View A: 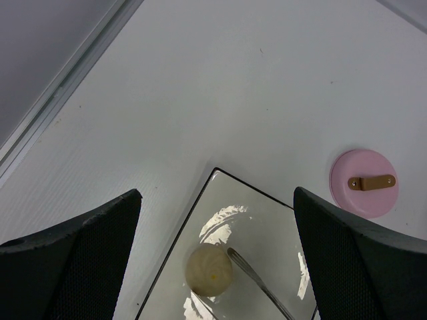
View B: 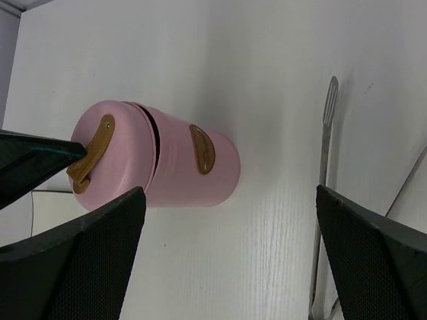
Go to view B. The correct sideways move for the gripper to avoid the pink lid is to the right.
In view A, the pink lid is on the right.
